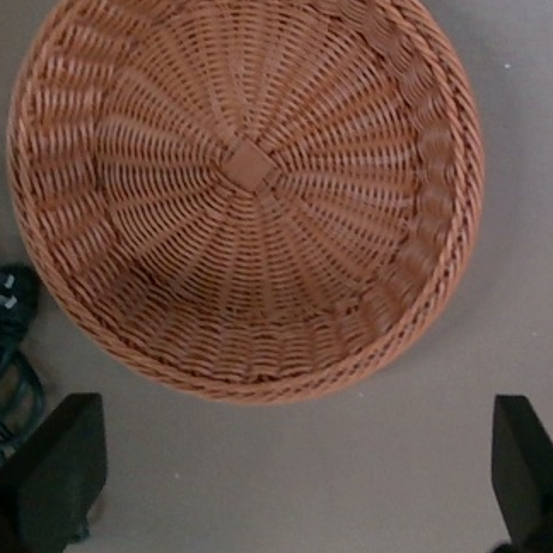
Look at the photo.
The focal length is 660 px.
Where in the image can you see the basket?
x=246, y=159
